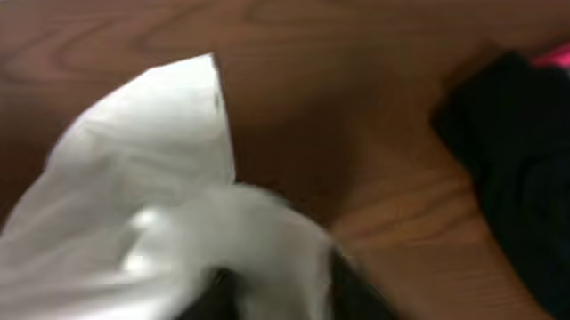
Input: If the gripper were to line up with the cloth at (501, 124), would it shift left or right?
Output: Hmm, right.
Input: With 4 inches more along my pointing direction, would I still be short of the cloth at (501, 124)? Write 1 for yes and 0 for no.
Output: 1
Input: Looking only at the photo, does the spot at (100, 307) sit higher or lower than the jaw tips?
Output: The spot at (100, 307) is lower in the photo.
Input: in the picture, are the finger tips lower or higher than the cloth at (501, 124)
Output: In the picture, the finger tips appear lower than the cloth at (501, 124).
